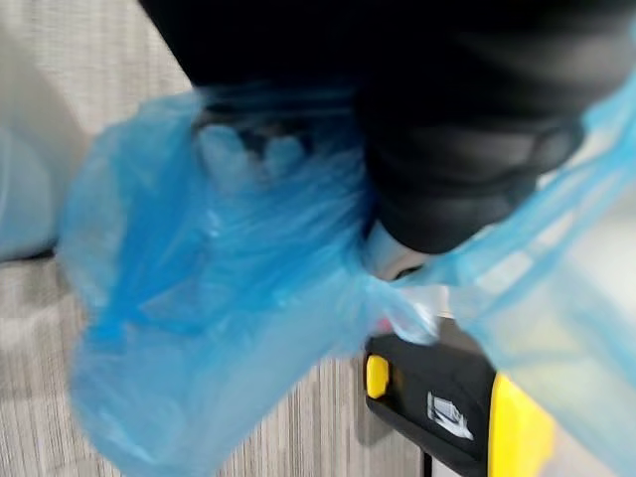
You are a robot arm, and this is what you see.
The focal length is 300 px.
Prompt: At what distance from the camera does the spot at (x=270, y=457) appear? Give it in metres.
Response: 0.736 metres or so.

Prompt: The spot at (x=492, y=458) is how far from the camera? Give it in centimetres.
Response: 58.8 centimetres.

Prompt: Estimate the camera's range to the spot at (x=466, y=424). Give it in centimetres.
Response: Looks like 63.8 centimetres.

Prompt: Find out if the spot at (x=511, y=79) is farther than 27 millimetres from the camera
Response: Yes.

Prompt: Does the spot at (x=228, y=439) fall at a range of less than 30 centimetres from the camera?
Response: Yes.

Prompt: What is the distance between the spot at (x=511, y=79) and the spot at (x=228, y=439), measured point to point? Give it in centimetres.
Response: My estimate is 16.7 centimetres.

